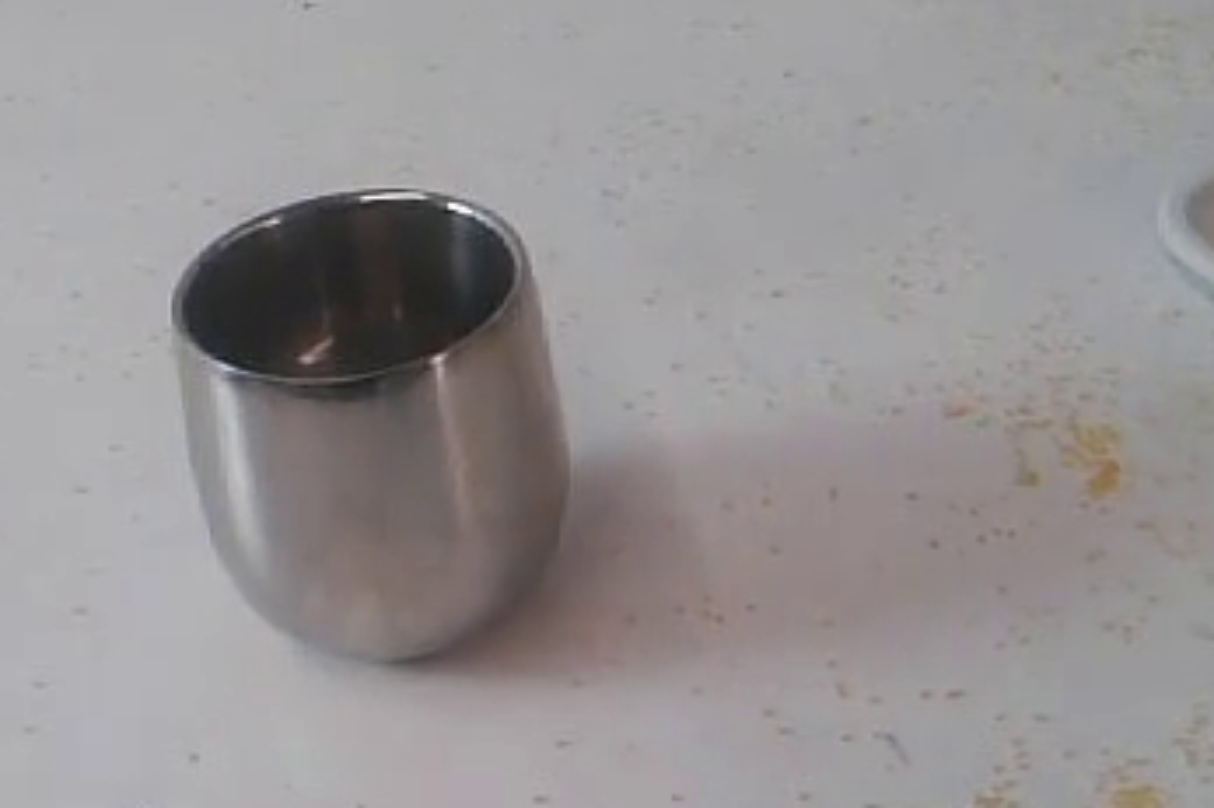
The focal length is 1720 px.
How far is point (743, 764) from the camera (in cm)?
32.1
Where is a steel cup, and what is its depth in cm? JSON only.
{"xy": [372, 424], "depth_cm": 30.5}
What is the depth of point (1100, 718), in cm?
32.0
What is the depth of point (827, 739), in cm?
32.3
